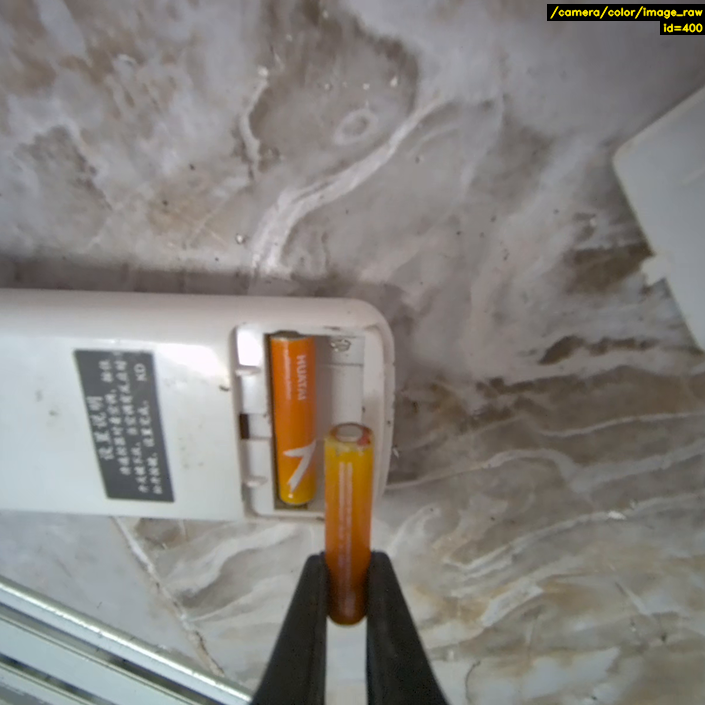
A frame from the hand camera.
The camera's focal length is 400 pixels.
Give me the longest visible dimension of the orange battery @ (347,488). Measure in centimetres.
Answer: Approx. 4.2cm.
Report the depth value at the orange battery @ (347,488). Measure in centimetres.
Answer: Approx. 8.1cm.
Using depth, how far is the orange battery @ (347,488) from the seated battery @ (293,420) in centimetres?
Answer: Approx. 1.9cm.
